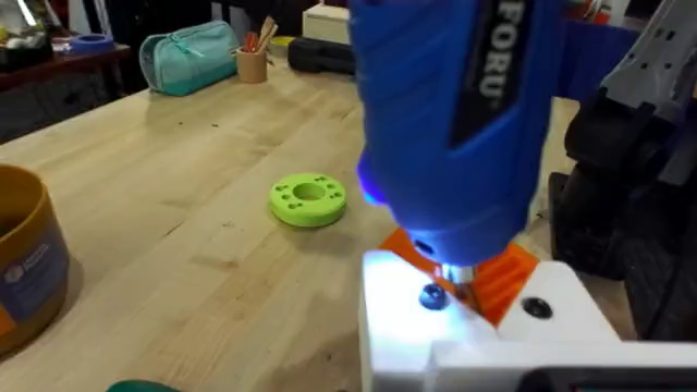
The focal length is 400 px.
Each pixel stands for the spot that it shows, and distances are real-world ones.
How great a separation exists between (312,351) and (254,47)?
656mm

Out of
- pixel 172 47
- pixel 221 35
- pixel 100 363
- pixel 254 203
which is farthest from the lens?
pixel 221 35

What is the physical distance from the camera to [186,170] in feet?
1.684

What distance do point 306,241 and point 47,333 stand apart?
0.228m

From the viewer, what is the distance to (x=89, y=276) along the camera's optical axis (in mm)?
359

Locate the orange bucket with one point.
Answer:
(22, 273)

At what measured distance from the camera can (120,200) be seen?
1.481ft

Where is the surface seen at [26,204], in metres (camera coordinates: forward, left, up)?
(0.336, 0.268, -0.002)

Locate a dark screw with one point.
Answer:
(432, 296)

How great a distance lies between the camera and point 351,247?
1.365 feet

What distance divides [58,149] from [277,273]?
378mm

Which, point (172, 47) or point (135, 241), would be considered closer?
point (135, 241)

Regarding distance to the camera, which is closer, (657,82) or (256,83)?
(657,82)

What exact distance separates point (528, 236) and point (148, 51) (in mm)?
654

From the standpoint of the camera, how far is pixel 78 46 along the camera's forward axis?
113.2 centimetres

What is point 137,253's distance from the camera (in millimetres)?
386

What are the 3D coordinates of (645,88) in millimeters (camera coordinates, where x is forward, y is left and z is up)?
(368, -277, 104)

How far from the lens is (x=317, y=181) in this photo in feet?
1.582

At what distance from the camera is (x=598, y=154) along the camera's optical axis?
15.58 inches
